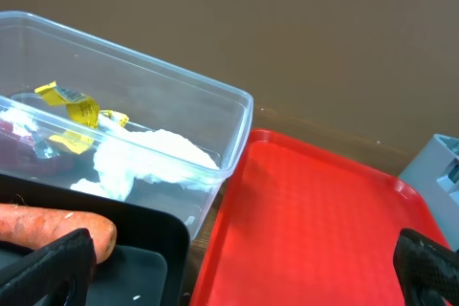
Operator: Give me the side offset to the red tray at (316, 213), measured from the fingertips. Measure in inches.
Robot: 3.4 to the right
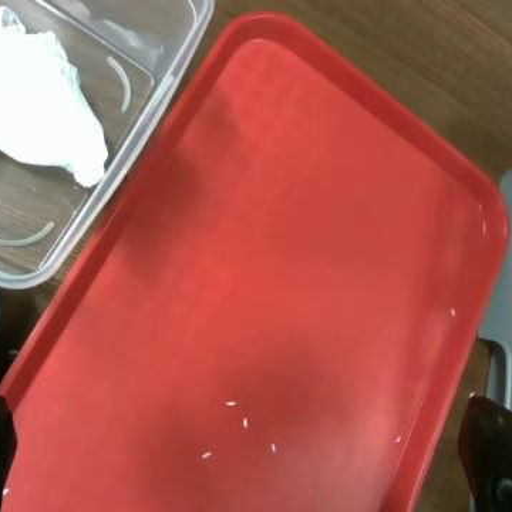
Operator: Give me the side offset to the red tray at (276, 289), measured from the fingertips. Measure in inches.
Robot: 1.0 to the right
